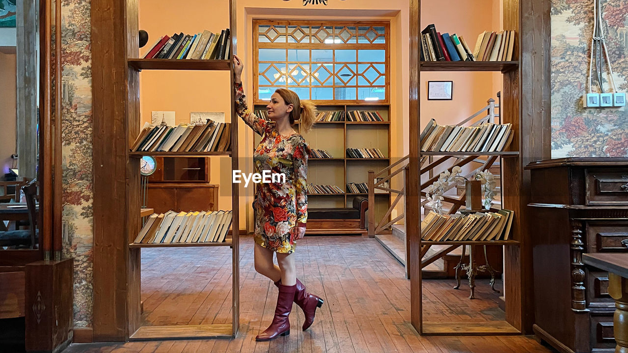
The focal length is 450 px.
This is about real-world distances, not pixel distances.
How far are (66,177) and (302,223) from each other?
145cm

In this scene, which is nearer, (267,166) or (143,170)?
(267,166)

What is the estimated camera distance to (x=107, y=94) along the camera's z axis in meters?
2.68

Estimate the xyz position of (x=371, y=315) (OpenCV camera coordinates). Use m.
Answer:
(0.41, 0.98, 3.13)

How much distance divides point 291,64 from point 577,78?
563 cm

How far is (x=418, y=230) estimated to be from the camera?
279cm

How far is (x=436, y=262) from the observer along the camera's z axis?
4.77 metres

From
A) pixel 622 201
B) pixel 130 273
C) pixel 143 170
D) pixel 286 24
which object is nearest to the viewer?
pixel 622 201

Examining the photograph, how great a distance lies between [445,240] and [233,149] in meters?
1.46

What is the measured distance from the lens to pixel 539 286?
2620mm

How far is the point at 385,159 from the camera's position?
8.06 m

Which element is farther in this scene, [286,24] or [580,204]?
[286,24]

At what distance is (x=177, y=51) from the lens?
2.75m

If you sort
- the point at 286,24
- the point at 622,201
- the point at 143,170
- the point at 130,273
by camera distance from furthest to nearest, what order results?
the point at 286,24
the point at 143,170
the point at 130,273
the point at 622,201

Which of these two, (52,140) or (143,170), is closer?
(52,140)

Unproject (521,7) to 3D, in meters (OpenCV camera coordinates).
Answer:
(1.31, -1.07, 2.81)

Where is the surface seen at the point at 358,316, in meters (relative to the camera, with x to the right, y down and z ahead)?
(0.31, 0.99, 3.13)

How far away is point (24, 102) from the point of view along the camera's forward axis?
8.81 ft

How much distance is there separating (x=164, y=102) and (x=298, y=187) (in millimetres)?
5525

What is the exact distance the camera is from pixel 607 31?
286 cm

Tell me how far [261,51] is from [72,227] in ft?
19.0

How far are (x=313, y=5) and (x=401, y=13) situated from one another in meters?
1.50

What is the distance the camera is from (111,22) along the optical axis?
8.74 feet
